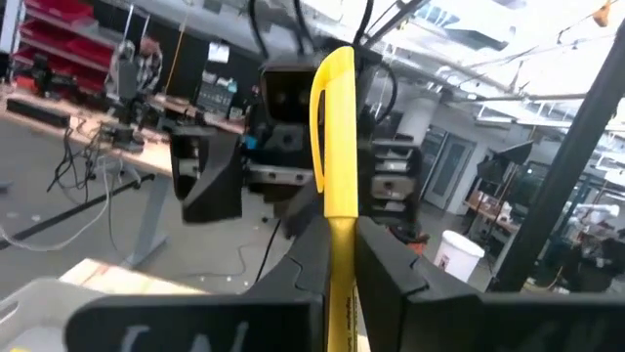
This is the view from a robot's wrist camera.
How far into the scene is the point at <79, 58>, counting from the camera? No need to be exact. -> 3.8 m
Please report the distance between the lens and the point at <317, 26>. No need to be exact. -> 4.1 m
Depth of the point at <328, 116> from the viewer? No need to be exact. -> 0.1 m
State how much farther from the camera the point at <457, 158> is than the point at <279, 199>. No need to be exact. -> 4.8 m
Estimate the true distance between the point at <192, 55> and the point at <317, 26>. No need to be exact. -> 1.7 m
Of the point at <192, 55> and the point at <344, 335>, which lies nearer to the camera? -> the point at <344, 335>
